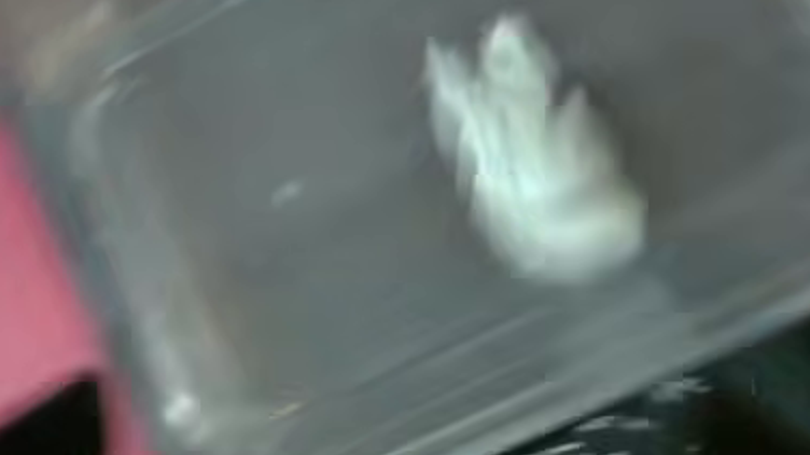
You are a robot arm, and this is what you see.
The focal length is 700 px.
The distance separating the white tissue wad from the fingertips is 18cm.
